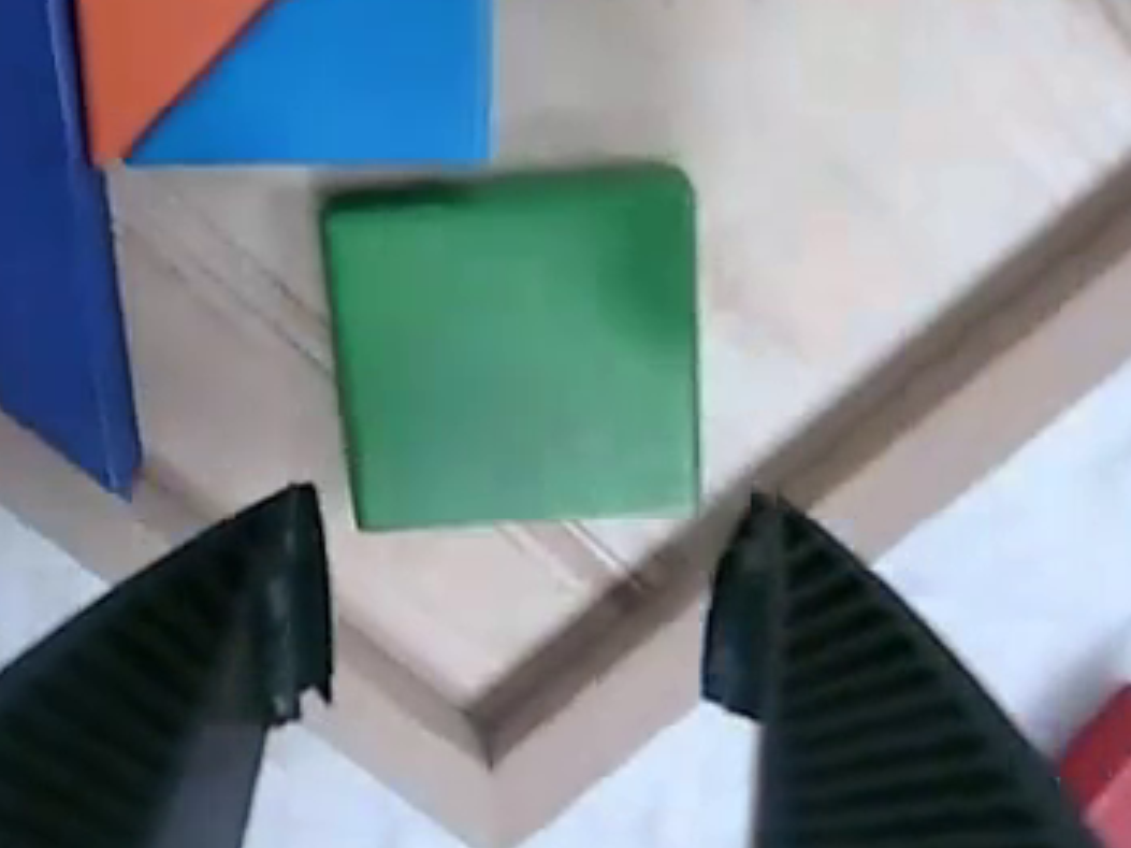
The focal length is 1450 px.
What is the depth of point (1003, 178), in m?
0.142
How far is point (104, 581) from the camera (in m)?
0.163
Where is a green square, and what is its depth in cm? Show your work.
Location: (513, 314)
Edges: (335, 355), (692, 338)
Apparent size = sqrt((692 - 335)^2 + (355 - 338)^2) = 357 px
True size: about 3.5 cm
Depth = focal length * true size / apparent size = 1450 * 3.5 / 357 = 14.2 cm
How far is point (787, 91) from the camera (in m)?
0.139
